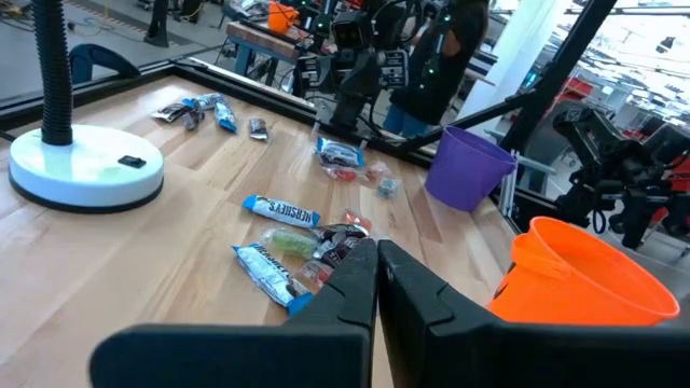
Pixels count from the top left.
[INFO] offset from gripper axis to the blue-white wrapper seen at [266, 273]: Left by 9 centimetres and down by 12 centimetres.
[INFO] the blue-white wrapper seen at [266, 273] depth: 32 centimetres.
